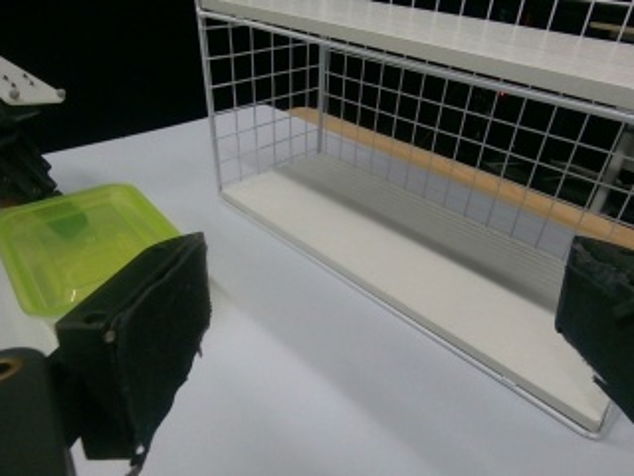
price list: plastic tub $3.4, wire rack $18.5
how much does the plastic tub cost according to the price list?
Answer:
the plastic tub costs $3.4.
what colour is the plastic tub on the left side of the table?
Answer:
lime green
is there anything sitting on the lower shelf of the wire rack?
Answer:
no, the lower shelf looks empty.
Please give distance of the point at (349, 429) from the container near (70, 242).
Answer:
about 255 millimetres
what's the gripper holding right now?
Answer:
it isn't holding anything, its jaws are apart with nothing between them.
